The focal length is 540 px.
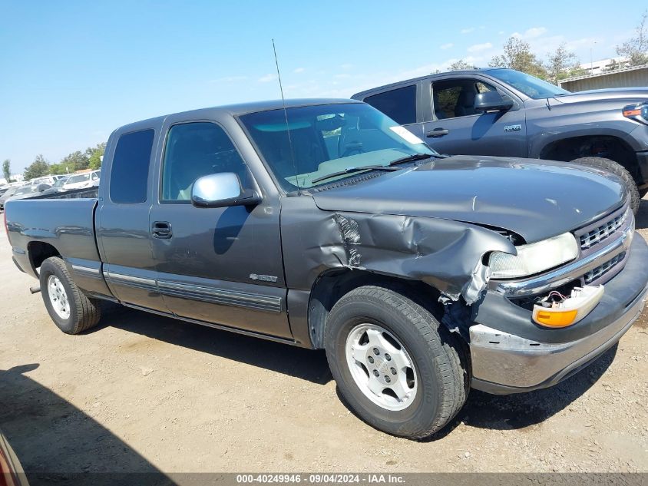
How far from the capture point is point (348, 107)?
4.25 metres

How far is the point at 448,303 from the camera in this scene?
2517mm

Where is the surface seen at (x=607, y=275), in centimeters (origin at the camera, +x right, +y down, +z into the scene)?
(149, 17, 284)

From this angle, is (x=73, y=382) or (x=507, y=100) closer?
(x=73, y=382)

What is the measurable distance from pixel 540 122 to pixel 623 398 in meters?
3.71

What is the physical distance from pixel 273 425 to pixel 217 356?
134cm

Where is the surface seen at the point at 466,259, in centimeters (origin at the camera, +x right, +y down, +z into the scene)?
(64, 8, 242)

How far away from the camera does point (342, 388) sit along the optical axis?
10.4 ft

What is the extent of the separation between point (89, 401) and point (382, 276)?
258 centimetres

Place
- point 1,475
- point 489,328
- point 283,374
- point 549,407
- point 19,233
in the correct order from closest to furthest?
1. point 1,475
2. point 489,328
3. point 549,407
4. point 283,374
5. point 19,233

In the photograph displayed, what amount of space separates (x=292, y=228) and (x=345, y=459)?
1.31m

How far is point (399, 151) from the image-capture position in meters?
3.90

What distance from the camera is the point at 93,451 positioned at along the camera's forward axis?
3.37 m

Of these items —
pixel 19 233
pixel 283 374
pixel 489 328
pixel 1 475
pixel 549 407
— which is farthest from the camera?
pixel 19 233

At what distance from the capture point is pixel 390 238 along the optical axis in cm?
271

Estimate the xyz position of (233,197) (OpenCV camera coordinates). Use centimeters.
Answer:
(-54, -27, 324)

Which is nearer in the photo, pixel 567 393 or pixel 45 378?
pixel 567 393

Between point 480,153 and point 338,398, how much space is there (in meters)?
4.05

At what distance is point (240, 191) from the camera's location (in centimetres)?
327

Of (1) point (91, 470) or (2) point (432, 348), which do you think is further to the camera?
(1) point (91, 470)

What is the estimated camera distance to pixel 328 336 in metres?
3.11

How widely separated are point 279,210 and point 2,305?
5.90 meters

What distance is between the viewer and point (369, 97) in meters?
7.51
